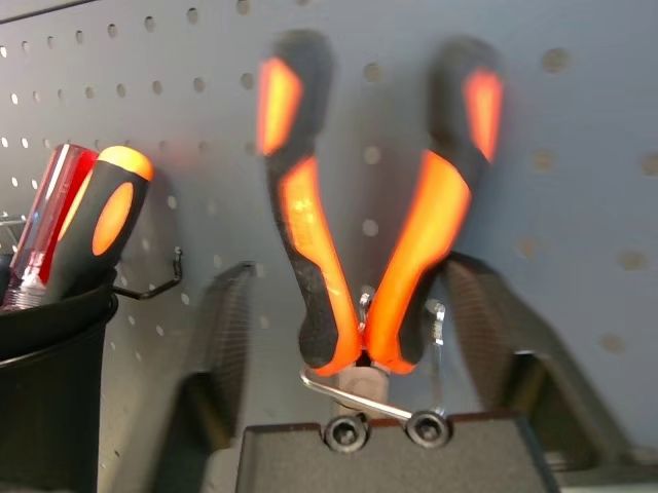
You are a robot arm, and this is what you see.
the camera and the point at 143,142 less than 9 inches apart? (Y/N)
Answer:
Y
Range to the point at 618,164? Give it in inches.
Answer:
4.2 inches
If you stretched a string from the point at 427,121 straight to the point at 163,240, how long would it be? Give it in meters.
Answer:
0.137 meters
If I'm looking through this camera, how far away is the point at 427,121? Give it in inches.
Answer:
4.9 inches
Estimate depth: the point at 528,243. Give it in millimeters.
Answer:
123 millimeters
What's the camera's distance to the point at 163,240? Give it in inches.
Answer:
7.8 inches
